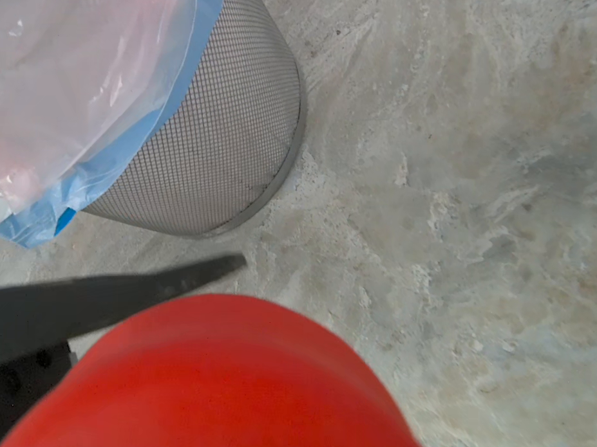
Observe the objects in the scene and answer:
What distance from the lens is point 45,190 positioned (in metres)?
0.197

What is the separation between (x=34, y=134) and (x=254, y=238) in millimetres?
230

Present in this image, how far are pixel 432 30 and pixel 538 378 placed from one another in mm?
243

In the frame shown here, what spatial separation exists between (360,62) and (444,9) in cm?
7.0

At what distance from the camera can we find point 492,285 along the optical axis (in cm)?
31.1

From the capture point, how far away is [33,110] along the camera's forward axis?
166 millimetres

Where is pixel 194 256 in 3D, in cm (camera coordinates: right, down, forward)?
(-10.2, 3.0, 40.6)

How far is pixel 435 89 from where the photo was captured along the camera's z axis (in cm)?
35.5

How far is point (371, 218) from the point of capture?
350 mm

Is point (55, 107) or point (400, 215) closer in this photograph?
point (55, 107)

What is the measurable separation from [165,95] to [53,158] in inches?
2.47

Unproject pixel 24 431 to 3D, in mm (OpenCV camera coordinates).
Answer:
(-38, 27, 54)

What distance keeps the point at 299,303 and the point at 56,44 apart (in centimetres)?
25.6

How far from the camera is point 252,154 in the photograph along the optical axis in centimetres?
33.1

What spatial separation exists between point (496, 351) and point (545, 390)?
0.029 metres

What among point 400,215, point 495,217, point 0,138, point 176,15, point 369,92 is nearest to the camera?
point 0,138

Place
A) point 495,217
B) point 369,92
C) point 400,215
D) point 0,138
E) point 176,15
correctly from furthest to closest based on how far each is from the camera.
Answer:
point 369,92
point 400,215
point 495,217
point 176,15
point 0,138

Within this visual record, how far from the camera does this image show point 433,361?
0.314 metres

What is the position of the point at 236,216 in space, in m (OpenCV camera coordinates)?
(-0.058, -0.006, 0.378)

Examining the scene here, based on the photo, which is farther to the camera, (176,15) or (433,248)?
(433,248)

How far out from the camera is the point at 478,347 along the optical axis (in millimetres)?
306

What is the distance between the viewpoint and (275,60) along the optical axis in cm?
33.1
